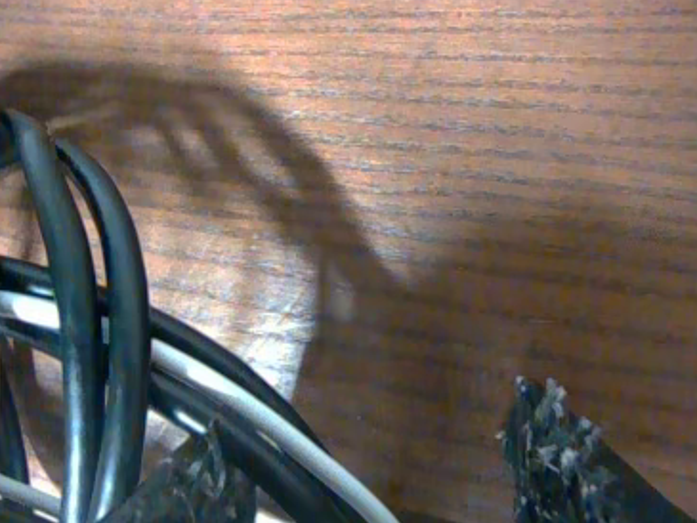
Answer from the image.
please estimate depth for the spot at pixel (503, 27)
10.0 cm.
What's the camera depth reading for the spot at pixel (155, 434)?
11.6 cm.
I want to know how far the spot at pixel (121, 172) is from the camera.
12.0 cm.
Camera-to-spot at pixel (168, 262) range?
11.7 cm.
